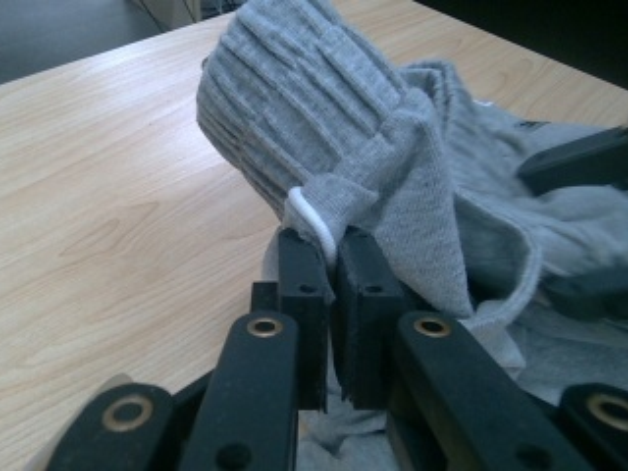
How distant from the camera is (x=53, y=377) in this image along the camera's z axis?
178 millimetres

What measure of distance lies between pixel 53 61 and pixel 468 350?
173.5cm

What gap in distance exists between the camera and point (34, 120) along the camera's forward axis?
28.8 centimetres

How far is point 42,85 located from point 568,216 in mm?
361

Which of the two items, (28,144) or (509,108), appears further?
(509,108)

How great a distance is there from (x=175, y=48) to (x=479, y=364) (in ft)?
1.27

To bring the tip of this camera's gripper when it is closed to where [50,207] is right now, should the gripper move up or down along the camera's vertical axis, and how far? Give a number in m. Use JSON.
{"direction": "up", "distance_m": 0.024}

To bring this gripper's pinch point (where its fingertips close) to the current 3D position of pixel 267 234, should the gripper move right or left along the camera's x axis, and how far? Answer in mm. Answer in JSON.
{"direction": "left", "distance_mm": 27}

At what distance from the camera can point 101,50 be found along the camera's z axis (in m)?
1.47

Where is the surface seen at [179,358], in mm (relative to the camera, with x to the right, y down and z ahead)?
(-62, 57, 192)

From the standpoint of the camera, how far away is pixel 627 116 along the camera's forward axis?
368 mm

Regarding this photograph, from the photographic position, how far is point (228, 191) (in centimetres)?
26.4

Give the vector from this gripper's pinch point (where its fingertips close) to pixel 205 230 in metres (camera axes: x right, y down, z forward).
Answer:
(-0.063, -0.010, 0.128)

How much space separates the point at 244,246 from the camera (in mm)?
237

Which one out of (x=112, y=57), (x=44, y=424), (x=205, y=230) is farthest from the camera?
(x=112, y=57)

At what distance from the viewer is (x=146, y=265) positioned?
22.1 cm

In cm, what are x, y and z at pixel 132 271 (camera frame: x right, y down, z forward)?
(-9.6, 1.9, 21.8)

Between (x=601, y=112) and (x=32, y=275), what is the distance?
43.0 centimetres

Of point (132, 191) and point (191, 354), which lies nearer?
point (191, 354)

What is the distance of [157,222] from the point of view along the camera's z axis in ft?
0.79

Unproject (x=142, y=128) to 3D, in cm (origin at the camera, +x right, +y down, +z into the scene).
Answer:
(-12.3, -7.6, 29.4)

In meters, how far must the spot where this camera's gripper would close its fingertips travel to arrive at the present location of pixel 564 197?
0.12

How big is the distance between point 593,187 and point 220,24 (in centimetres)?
35.6

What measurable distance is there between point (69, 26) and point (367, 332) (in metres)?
1.95

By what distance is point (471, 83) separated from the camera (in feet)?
1.24

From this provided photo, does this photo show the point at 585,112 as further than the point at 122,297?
Yes

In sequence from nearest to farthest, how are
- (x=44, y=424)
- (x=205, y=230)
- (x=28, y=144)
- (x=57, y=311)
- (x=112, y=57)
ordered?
(x=44, y=424)
(x=57, y=311)
(x=205, y=230)
(x=28, y=144)
(x=112, y=57)
